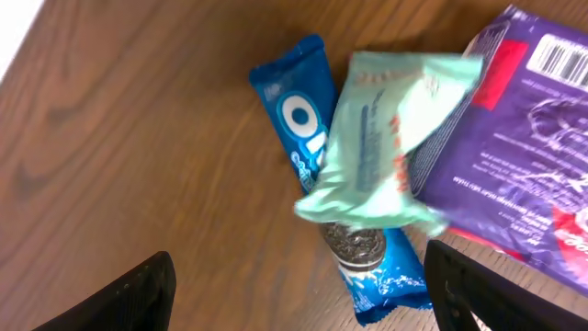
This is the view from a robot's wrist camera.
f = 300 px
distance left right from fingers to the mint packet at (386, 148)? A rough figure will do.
Right by 2 in

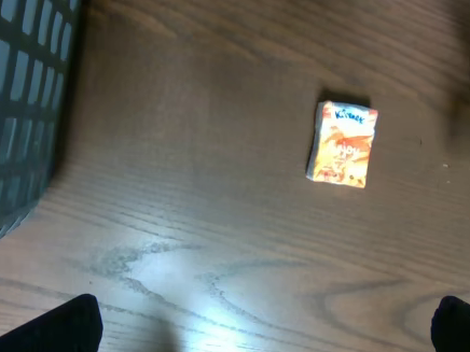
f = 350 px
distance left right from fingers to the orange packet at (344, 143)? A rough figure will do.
Right by 3 in

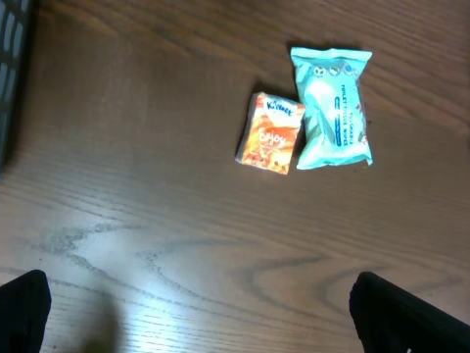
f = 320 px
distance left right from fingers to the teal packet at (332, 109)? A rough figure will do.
Right by 5 in

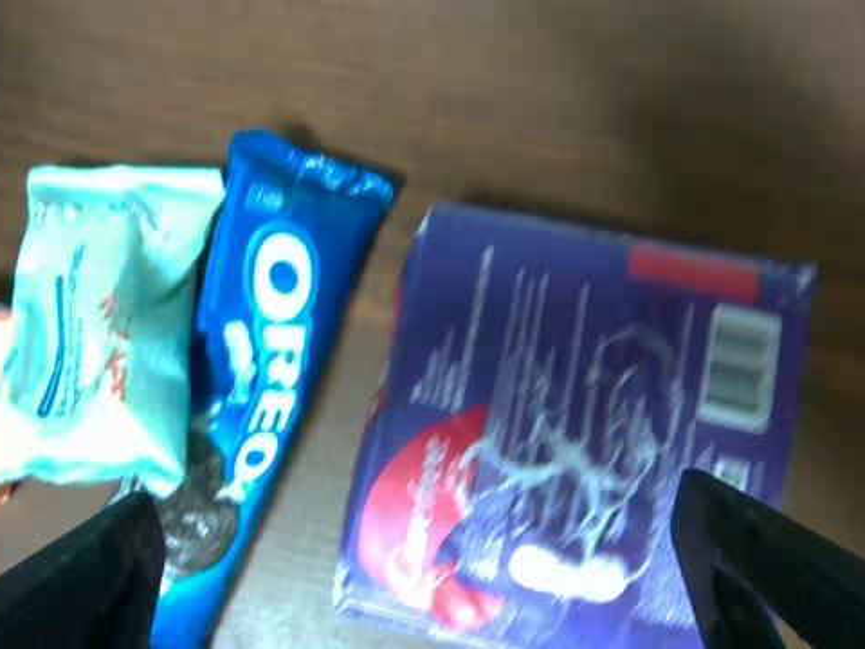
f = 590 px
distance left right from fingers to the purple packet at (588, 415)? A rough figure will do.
Right by 2 in

